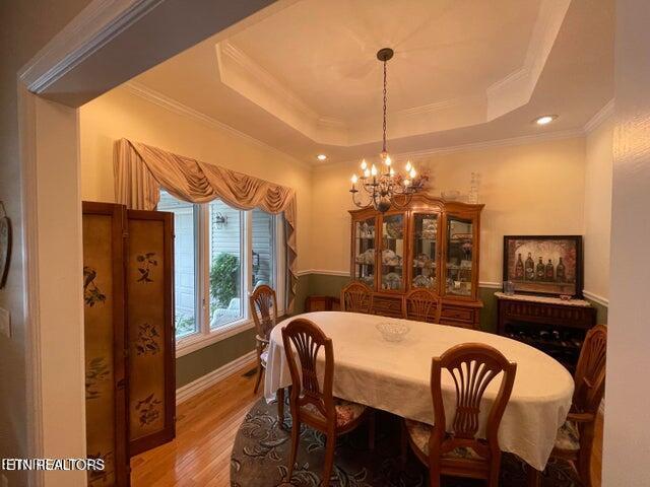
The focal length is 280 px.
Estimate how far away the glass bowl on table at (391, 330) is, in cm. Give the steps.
Opposite edges: (376, 327), (409, 330)
Real span ~ 24.7 cm
Span in the image = sqrt((409 - 376)**2 + (330 - 327)**2) = 33 px
Depth = focal length * real span / span in the image = 280 * 24.7 / 33 = 209.6 cm
